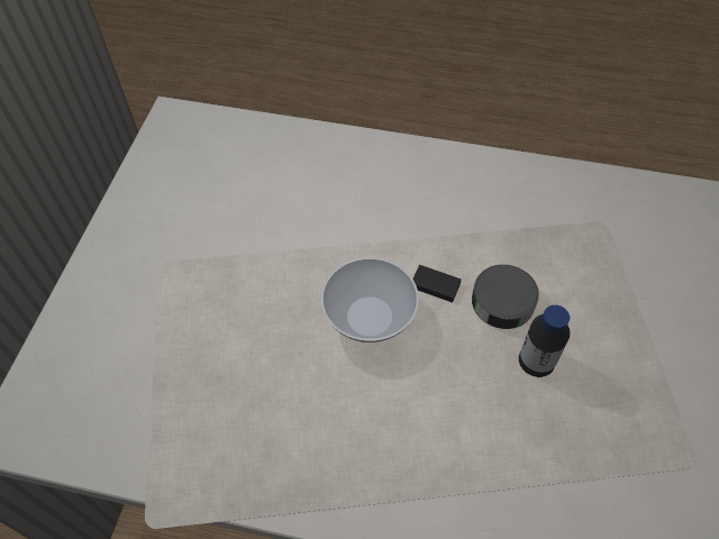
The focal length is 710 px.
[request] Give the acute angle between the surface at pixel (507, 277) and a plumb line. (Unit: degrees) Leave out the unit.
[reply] 90
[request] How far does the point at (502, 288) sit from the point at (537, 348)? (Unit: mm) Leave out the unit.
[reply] 114
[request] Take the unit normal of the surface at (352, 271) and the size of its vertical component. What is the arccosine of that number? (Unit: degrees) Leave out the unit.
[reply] 64
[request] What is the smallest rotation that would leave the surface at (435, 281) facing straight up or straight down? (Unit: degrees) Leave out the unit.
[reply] 0
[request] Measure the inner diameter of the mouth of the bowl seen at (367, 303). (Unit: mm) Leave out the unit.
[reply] 119
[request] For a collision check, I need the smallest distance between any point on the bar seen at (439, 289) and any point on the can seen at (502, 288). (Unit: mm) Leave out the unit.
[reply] 20
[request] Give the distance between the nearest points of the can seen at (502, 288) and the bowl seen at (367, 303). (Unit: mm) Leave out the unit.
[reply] 81
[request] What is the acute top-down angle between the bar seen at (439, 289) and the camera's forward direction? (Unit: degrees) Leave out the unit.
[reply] 66
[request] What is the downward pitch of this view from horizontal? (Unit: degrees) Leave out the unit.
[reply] 56
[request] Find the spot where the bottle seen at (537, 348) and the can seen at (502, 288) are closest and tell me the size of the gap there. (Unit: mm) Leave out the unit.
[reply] 27
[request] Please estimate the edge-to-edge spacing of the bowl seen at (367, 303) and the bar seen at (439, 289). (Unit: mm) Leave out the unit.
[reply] 30
